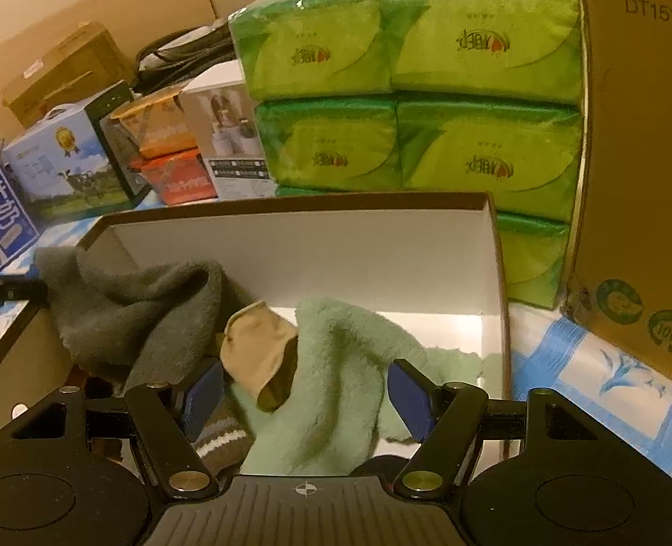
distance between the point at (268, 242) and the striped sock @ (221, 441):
15.1 centimetres
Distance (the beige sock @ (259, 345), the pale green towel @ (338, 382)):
5.9 centimetres
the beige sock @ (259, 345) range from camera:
25.6 centimetres
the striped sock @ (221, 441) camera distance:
24.1 centimetres
